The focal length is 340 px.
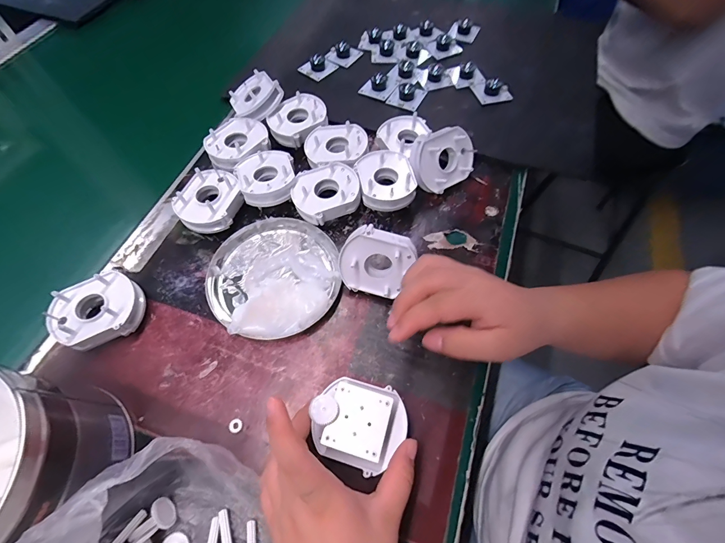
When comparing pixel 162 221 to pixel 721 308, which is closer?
pixel 721 308

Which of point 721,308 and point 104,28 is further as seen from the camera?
point 104,28

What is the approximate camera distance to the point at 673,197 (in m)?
1.026

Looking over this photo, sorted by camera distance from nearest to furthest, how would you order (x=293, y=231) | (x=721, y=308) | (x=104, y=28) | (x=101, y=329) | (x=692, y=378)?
1. (x=692, y=378)
2. (x=721, y=308)
3. (x=101, y=329)
4. (x=293, y=231)
5. (x=104, y=28)

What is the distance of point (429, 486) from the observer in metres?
0.261

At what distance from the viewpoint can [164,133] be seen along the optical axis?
2.660 ft

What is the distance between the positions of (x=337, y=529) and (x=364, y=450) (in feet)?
0.161

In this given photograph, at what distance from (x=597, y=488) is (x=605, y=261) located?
1.108 m

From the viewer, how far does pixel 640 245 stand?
1.083m

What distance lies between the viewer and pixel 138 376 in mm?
300

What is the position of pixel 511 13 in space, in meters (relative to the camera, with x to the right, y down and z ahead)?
(0.313, -0.543, 0.720)

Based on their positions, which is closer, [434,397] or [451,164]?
[434,397]

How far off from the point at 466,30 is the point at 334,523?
25.50 inches

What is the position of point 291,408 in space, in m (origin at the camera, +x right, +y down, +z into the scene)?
(-0.060, 0.116, 0.289)

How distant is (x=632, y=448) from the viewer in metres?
0.222

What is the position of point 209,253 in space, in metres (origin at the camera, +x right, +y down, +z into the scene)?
(-0.159, -0.018, 0.357)

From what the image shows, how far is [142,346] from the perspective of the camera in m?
0.312

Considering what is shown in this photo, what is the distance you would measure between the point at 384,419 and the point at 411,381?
0.059 metres

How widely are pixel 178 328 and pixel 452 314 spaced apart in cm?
25.0

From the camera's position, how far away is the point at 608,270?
1.124 m

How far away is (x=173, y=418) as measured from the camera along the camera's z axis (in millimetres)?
283

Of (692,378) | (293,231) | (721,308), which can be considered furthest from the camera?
(293,231)

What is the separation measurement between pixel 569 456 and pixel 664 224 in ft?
3.723
